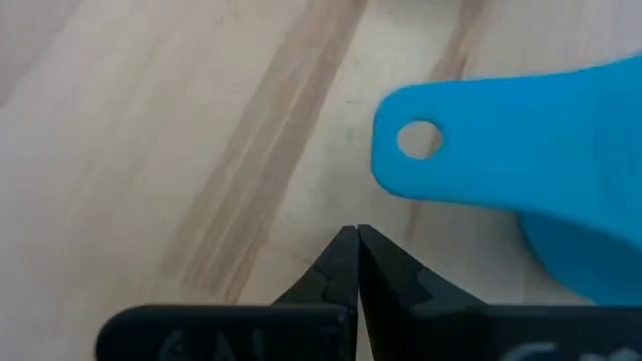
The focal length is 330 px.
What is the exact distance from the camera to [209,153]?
0.366 ft

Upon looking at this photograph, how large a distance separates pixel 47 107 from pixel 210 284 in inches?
3.17

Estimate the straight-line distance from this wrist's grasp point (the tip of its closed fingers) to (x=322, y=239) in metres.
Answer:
0.011

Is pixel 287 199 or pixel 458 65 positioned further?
pixel 458 65

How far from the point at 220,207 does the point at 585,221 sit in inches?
3.99

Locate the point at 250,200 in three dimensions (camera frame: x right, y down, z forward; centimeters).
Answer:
(-2.5, 0.6, 11.0)

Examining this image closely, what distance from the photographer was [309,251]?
0.109 m

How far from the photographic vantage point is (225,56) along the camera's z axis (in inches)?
4.74

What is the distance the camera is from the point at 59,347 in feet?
0.305

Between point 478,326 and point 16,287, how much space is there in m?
0.124

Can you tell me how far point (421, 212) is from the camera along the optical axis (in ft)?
0.389

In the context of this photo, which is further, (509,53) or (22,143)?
(509,53)

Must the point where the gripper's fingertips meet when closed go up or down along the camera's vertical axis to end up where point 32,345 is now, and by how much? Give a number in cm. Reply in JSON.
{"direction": "down", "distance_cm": 2.8}

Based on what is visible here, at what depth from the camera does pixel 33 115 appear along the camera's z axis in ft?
0.348

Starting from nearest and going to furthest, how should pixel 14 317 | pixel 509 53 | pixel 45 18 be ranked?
1. pixel 14 317
2. pixel 45 18
3. pixel 509 53

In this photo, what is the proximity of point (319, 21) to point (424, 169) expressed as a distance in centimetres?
8.3

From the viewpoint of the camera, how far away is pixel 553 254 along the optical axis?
116mm

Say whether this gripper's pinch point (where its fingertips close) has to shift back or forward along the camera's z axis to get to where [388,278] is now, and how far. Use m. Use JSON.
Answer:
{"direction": "back", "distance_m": 0.040}

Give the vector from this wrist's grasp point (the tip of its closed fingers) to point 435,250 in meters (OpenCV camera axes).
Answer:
(0.030, 0.006, 0.007)

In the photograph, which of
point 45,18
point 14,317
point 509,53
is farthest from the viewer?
point 509,53

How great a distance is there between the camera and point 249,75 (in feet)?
0.394

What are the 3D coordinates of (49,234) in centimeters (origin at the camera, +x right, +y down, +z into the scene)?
(-8.4, 1.6, 9.9)

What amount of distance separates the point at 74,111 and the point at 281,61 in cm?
7.3

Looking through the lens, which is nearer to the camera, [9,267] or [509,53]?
[9,267]

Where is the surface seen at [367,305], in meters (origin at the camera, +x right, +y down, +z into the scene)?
(0.012, 0.033, 0.088)

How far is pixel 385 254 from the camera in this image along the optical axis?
8.1cm
